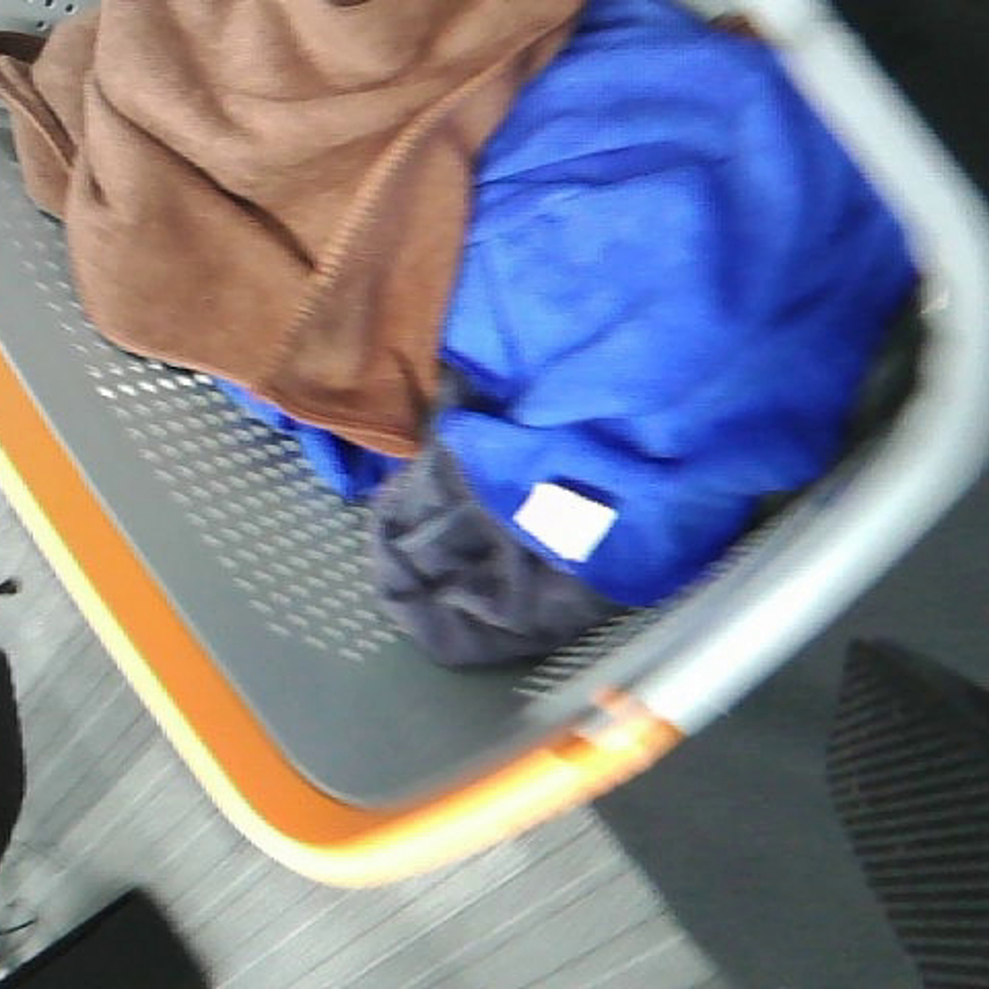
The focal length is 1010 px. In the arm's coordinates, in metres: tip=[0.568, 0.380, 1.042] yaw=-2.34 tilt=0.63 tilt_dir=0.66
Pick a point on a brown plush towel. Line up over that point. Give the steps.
Brown plush towel: at (268, 207)
Going straight down, the gripper lands at: (902, 371)
Offset right in the picture ≈ -0.219 m
Offset up in the picture ≈ 0.045 m
Picture right, in the arm's axes = (cos(yaw), sin(yaw)) = (cos(-2.34), sin(-2.34)) = (-0.696, -0.718)
Picture up, in the arm's axes = (-sin(yaw), cos(yaw)) = (0.718, -0.696)
Move = offset right × picture right + offset up × picture up = -0.219 × (-0.696, -0.718) + 0.045 × (0.718, -0.696) = (0.185, 0.126) m
New position = tip + move = (0.568, 0.380) + (0.185, 0.126) = (0.753, 0.506) m
Distance to move = √(0.185² + 0.126²) = 0.224 m
Already lined up (within 0.02 m)? 0.224 ≥ 0.02, so no
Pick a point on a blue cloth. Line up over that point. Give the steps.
Blue cloth: at (678, 310)
Going straight down, the gripper lands at: (902, 371)
Offset right in the picture ≈ -0.055 m
Offset up in the picture ≈ 0.021 m
Picture right, in the arm's axes = (cos(yaw), sin(yaw)) = (cos(-2.34), sin(-2.34)) = (-0.696, -0.718)
Picture up, in the arm's axes = (-sin(yaw), cos(yaw)) = (0.718, -0.696)
Move = offset right × picture right + offset up × picture up = -0.055 × (-0.696, -0.718) + 0.021 × (0.718, -0.696) = (0.053, 0.025) m
New position = tip + move = (0.568, 0.380) + (0.053, 0.025) = (0.621, 0.405) m
Distance to move = √(0.053² + 0.025²) = 0.059 m
Already lined up (within 0.02 m)? 0.059 ≥ 0.02, so no
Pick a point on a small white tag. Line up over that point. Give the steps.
Small white tag: at (565, 522)
Going straight down, the gripper lands at: (902, 371)
Offset right in the picture ≈ -0.091 m
Offset up in the picture ≈ -0.059 m
Picture right, in the arm's axes = (cos(yaw), sin(yaw)) = (cos(-2.34), sin(-2.34)) = (-0.696, -0.718)
Picture up, in the arm's axes = (-sin(yaw), cos(yaw)) = (0.718, -0.696)
Move = offset right × picture right + offset up × picture up = -0.091 × (-0.696, -0.718) + (-0.059) × (0.718, -0.696) = (0.021, 0.106) m
New position = tip + move = (0.568, 0.380) + (0.021, 0.106) = (0.589, 0.486) m
Distance to move = √(0.021² + 0.106²) = 0.108 m
Already lined up (within 0.02 m)? 0.108 ≥ 0.02, so no
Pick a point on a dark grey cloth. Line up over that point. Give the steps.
Dark grey cloth: at (452, 580)
Going straight down, the gripper lands at: (902, 371)
Offset right in the picture ≈ -0.133 m
Offset up in the picture ≈ -0.090 m
Picture right, in the arm's axes = (cos(yaw), sin(yaw)) = (cos(-2.34), sin(-2.34)) = (-0.696, -0.718)
Picture up, in the arm's axes = (-sin(yaw), cos(yaw)) = (0.718, -0.696)
Move = offset right × picture right + offset up × picture up = -0.133 × (-0.696, -0.718) + (-0.090) × (0.718, -0.696) = (0.028, 0.158) m
New position = tip + move = (0.568, 0.380) + (0.028, 0.158) = (0.596, 0.538) m
Distance to move = √(0.028² + 0.158²) = 0.160 m
Already lined up (within 0.02 m)? 0.160 ≥ 0.02, so no
